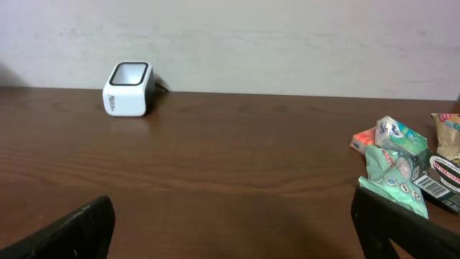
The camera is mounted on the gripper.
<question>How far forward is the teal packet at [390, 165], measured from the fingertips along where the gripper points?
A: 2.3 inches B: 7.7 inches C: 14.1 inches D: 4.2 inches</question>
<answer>B</answer>
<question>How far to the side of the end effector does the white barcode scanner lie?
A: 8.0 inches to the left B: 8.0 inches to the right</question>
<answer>A</answer>
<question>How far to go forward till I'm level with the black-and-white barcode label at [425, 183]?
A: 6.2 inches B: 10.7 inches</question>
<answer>A</answer>
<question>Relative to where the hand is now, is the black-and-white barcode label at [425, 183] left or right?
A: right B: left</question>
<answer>A</answer>
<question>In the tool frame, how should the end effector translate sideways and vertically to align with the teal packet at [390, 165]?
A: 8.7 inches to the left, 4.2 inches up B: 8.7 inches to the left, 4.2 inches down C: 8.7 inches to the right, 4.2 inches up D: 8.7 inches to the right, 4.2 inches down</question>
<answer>D</answer>
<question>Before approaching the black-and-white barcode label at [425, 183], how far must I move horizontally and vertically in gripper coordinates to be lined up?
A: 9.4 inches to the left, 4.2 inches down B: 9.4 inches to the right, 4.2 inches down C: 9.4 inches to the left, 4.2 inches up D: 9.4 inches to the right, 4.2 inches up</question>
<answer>B</answer>
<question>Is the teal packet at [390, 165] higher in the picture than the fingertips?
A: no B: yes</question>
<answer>B</answer>
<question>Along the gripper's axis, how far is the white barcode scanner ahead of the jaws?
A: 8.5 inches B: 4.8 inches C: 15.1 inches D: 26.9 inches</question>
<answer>C</answer>
